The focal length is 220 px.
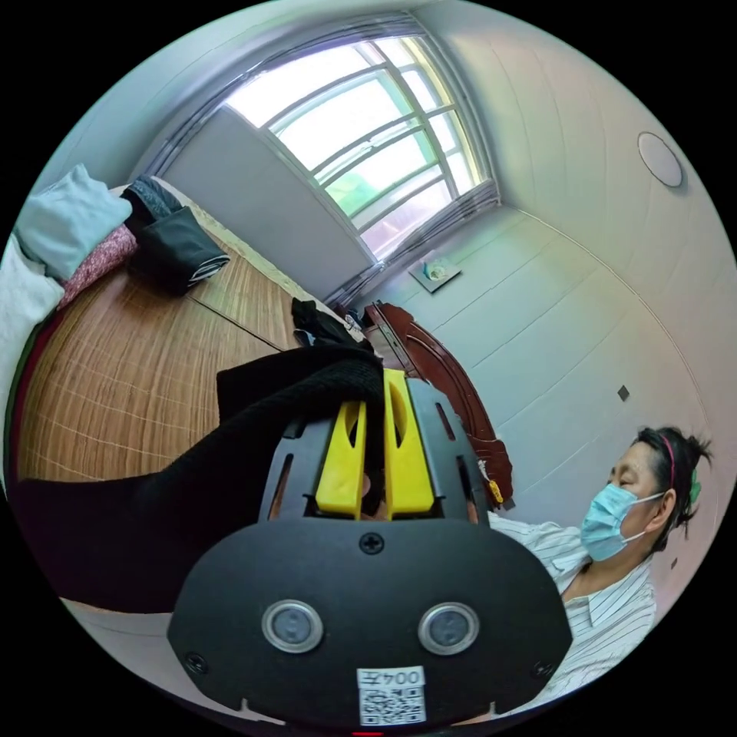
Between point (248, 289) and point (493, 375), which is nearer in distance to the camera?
point (248, 289)

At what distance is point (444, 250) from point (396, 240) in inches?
28.66

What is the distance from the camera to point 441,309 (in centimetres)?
250.1

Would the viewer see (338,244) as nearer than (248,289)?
No

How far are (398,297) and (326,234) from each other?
1276mm

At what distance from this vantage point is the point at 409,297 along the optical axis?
282.1cm

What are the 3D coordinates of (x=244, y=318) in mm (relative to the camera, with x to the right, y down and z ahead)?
(-581, -261, 877)

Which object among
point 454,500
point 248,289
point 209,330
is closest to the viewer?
point 454,500

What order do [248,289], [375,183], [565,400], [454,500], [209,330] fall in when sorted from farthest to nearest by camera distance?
[375,183] → [565,400] → [248,289] → [209,330] → [454,500]

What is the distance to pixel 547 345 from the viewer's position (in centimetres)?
173.0

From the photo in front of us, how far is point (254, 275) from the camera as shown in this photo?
1.187 meters

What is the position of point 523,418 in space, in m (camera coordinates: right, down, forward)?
(1.389, 0.388, 1.673)

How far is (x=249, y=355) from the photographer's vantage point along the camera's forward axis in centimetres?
78.7

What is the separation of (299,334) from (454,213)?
3.048m

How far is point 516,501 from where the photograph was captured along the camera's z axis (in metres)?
1.454

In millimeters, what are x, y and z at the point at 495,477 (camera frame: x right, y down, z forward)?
(1062, 863, 1565)

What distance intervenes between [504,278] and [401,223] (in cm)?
161.9

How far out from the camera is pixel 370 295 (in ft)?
10.529

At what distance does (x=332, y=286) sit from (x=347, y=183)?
1.440 m

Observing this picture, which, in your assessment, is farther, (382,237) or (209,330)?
(382,237)

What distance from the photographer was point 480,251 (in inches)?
97.67

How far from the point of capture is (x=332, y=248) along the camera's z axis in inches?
99.57

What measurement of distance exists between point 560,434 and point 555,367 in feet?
2.095
